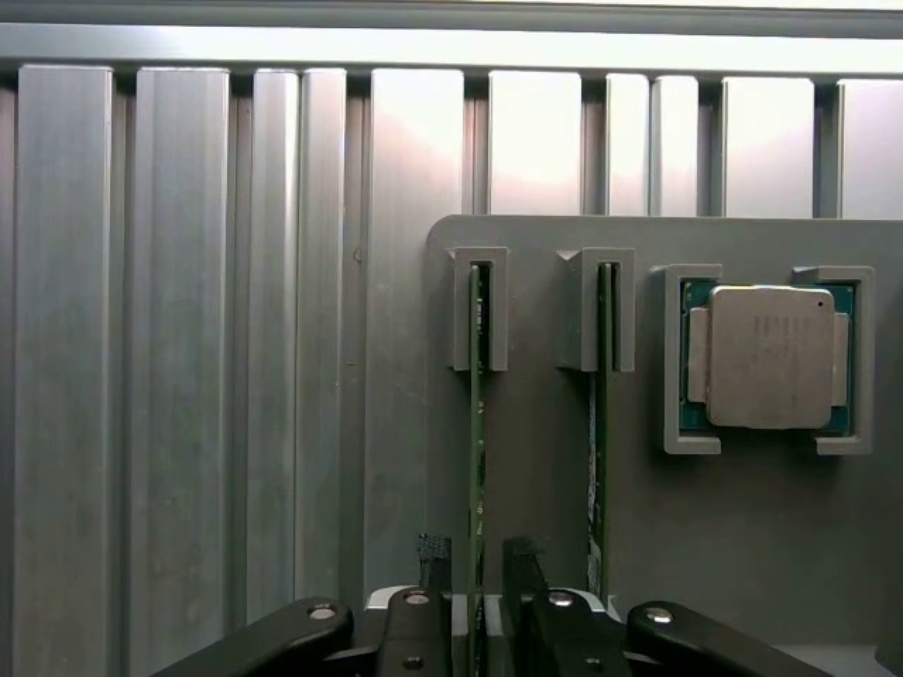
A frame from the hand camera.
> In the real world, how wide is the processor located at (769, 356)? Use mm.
It measures about 52mm.
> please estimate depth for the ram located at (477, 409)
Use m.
Maybe 0.161m.
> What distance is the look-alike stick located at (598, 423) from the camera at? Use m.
The camera is 0.168m from the look-alike stick located at (598, 423).
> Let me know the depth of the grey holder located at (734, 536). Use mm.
180mm, roughly.
